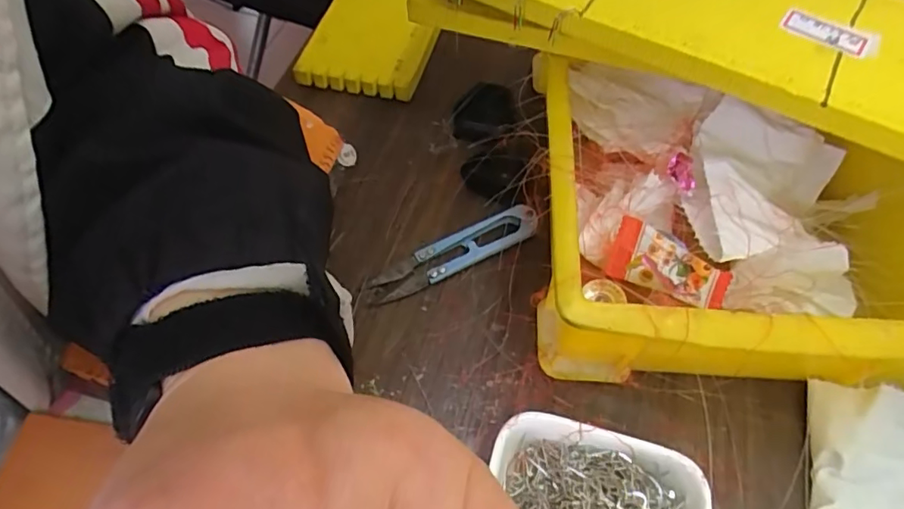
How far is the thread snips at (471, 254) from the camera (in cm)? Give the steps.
Edges: (371, 290), (535, 210)
Real span ≈ 9.7 cm
Apparent span = √((535 - 371)² + (290 - 210)²) = 182 px
Focal length ≈ 540 px
Distance from the camera = focal length · real span / apparent span = 540 · 9.7 / 182 = 28.8 cm
